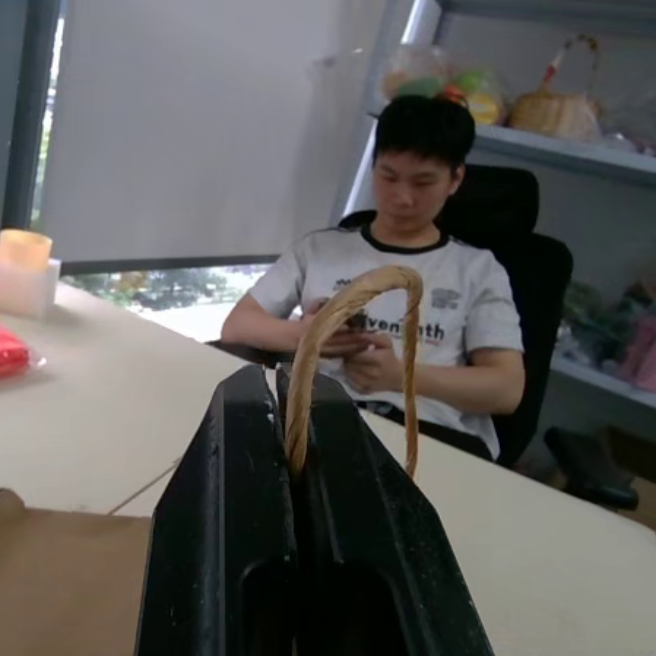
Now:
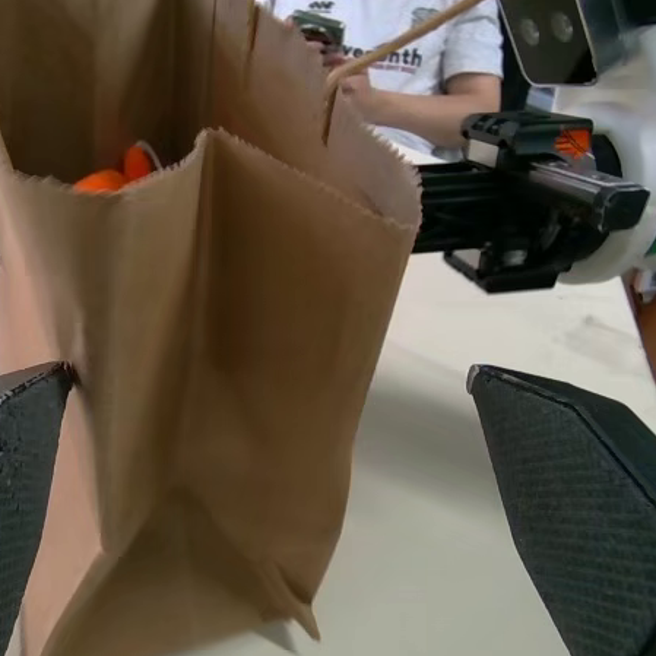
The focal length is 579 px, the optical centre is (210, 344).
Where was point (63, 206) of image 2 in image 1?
moved
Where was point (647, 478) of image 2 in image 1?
on the gripper
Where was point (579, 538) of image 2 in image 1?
on the gripper
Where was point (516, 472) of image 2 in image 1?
on the gripper
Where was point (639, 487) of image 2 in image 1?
on the gripper
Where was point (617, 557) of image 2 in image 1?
on the gripper
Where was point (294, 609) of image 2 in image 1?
out of view
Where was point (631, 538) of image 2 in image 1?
on the gripper
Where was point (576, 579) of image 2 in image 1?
on the gripper
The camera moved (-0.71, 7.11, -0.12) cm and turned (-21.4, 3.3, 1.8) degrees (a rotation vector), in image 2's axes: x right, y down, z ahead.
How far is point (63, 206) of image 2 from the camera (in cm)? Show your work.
Match in image 1: it moved, so can't triangulate
Depth: about 7.8 cm
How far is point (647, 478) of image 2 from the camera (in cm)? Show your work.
Match in image 1: it moves with the camera, so can't triangulate
Depth: about 6.3 cm
